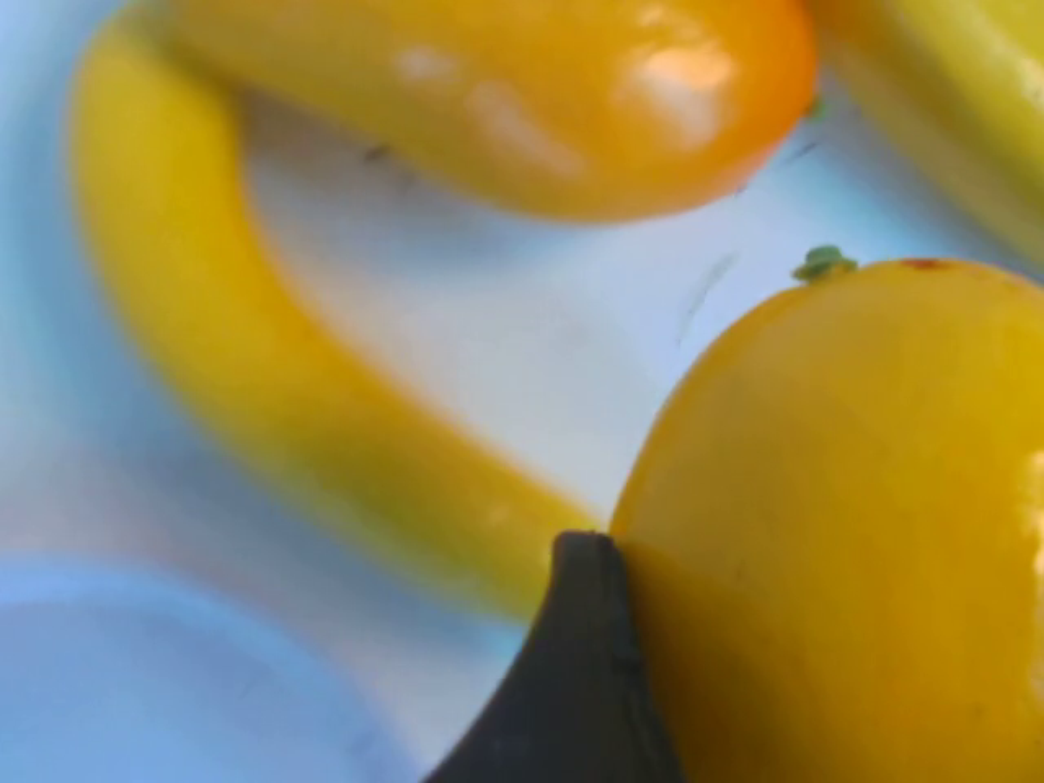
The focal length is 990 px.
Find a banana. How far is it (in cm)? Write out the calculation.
Position in the image: (346, 444)
Edges: (73, 88), (521, 617)
Apparent span = sqrt((521 - 73)^2 + (617 - 88)^2) = 693 px
True span: about 14.5 cm
Depth = focal length * true span / apparent span = 990 * 14.5 / 693 = 20.7 cm
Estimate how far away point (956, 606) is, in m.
0.09
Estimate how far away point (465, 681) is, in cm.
23.7
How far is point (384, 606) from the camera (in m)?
0.23
